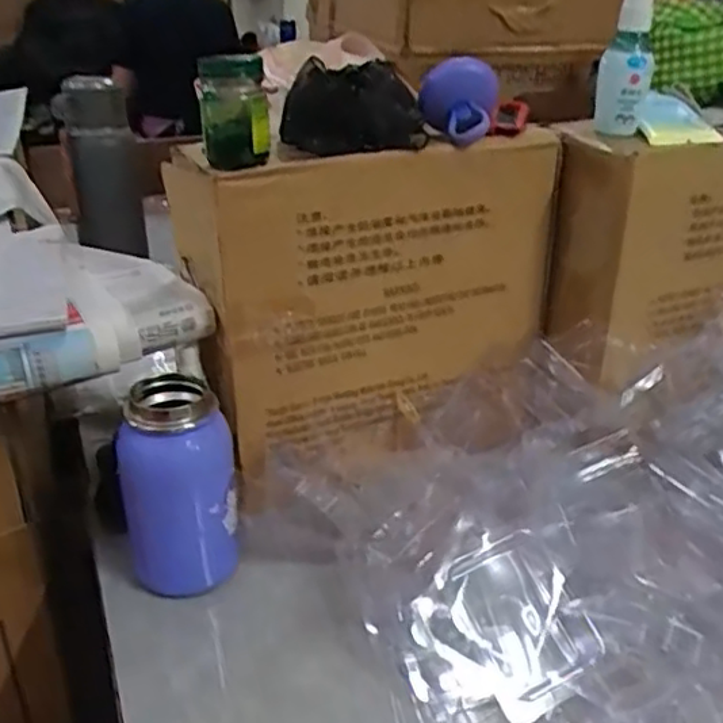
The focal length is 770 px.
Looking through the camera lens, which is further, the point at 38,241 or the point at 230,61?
the point at 38,241

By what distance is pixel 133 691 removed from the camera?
1.557ft

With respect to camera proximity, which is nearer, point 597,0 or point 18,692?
point 18,692

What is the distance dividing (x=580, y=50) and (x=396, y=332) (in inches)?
16.36

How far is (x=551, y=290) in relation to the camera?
655mm

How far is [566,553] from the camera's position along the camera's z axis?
0.507m

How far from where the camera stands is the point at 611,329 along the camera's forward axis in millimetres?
621

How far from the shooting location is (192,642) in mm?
499

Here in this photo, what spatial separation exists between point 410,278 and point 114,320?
0.731 ft

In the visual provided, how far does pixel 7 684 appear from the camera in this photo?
0.678m

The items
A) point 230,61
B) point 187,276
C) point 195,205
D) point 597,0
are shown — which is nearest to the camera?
point 230,61

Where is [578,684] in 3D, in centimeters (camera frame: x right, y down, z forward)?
(12.8, 19.0, 45.5)

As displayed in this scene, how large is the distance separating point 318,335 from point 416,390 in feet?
0.365

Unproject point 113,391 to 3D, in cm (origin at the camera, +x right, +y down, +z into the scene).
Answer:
(-23.5, 2.9, 73.3)

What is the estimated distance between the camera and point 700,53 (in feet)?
2.173

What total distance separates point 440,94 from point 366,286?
0.154 meters

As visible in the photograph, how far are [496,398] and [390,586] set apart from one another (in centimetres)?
22.1

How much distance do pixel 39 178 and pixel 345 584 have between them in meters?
1.127

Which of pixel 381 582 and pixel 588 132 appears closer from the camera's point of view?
pixel 381 582

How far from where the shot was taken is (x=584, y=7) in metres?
0.793

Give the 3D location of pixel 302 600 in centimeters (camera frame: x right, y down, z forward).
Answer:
(-4.1, 16.6, 53.8)

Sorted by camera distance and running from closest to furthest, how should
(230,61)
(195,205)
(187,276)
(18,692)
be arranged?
1. (230,61)
2. (195,205)
3. (187,276)
4. (18,692)

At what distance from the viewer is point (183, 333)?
0.554m
